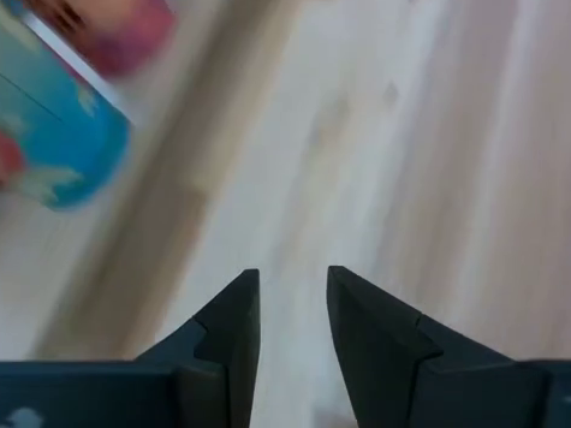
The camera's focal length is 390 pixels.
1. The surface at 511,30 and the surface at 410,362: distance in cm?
20.5 centimeters
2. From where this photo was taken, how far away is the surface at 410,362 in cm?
6.1 centimeters
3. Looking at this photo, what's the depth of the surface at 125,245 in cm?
23.1 centimeters
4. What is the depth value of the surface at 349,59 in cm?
23.2 centimeters
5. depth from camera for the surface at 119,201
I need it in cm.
19.3 centimeters
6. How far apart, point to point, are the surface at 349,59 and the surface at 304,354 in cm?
16.6 centimeters
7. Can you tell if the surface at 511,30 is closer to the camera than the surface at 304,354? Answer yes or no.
No
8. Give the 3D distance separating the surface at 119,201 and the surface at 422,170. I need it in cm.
15.0 centimeters
